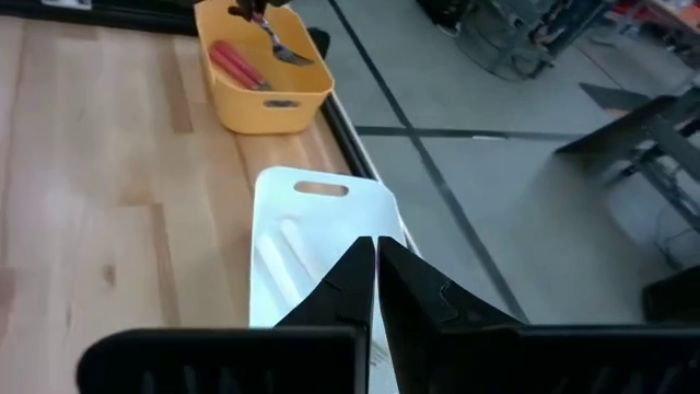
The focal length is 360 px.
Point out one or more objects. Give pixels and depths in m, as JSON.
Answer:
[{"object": "white bin", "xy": [312, 246], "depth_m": 0.379}]

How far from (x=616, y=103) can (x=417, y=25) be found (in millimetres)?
2309

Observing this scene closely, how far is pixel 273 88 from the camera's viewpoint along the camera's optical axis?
0.52 metres

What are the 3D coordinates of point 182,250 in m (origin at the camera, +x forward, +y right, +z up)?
(0.333, -0.156, -0.053)

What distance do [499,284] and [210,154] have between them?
1.53 metres

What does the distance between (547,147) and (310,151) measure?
8.491 ft

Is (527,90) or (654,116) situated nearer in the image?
(654,116)

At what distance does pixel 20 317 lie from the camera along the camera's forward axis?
25.9 centimetres

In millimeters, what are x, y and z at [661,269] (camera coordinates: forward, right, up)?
(2113, 1889, -460)

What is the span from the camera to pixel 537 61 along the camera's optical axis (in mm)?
3306

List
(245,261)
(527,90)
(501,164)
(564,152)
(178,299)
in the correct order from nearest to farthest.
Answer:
(178,299), (245,261), (501,164), (564,152), (527,90)

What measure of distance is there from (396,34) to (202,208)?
2.84 metres

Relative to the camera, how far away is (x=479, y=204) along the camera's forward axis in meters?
1.90

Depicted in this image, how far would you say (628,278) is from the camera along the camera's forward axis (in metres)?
1.95

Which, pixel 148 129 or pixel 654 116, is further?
pixel 654 116

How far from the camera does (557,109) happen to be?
9.932 feet

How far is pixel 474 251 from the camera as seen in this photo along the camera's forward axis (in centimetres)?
167.3

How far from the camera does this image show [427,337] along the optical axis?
64 millimetres
